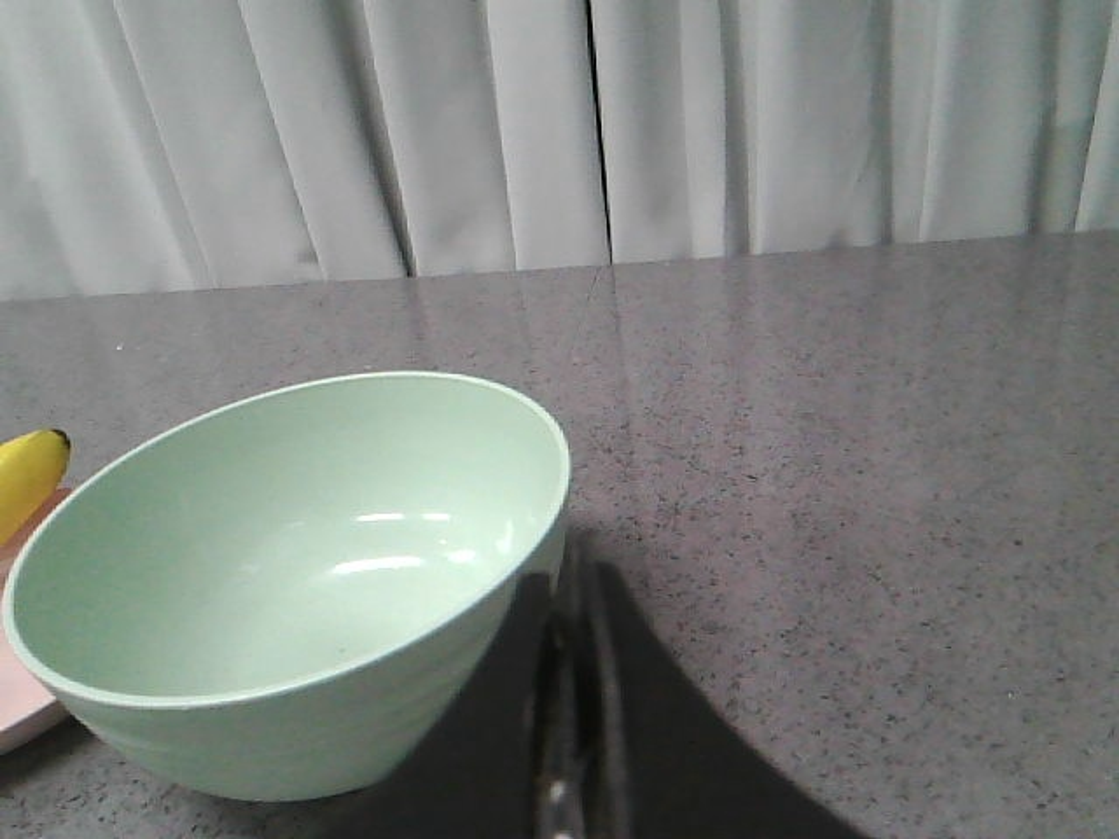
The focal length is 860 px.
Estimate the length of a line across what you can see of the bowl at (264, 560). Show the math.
Physical size ≈ 19.3 cm
Edge pixels: (129, 755), (444, 374)
Apparent size = √((444 − 129)² + (755 − 374)²) = 494 px
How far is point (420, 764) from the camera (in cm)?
7.2
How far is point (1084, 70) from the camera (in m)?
0.662
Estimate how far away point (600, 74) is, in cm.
71.5
